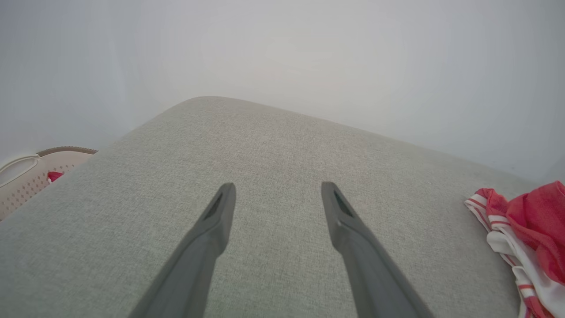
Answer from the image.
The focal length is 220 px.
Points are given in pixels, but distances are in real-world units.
[request] How far do you reckon the spot at pixel x=284, y=306 is from the spot at pixel x=151, y=74?
[reply] About 0.760 m apart.
[request] Let me check the distance from the spot at pixel x=216, y=85 to the spot at pixel x=462, y=103.
[reply] That's roughly 0.675 m.
[request] Range to the spot at pixel x=462, y=103?
[reply] It's 0.544 m away.
